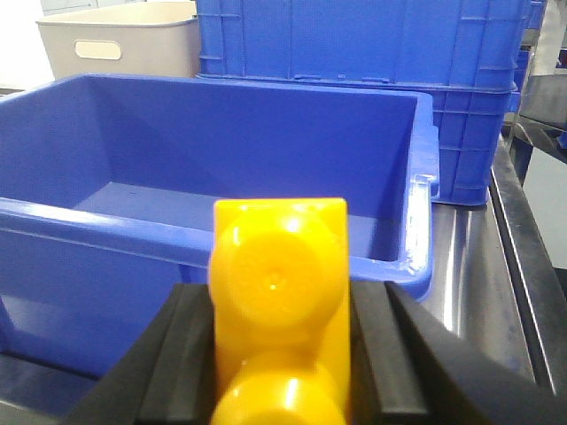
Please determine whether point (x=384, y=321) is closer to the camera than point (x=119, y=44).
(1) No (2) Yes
2
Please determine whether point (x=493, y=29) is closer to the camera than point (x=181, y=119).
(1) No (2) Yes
2
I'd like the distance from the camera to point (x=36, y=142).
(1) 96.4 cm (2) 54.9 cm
2
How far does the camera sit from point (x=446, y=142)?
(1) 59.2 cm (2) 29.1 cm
1
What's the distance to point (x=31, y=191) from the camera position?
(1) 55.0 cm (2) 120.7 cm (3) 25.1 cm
1
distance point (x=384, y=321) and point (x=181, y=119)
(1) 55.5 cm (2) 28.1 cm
1
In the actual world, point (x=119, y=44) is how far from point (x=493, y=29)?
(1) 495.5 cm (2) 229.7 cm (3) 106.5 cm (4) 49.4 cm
4
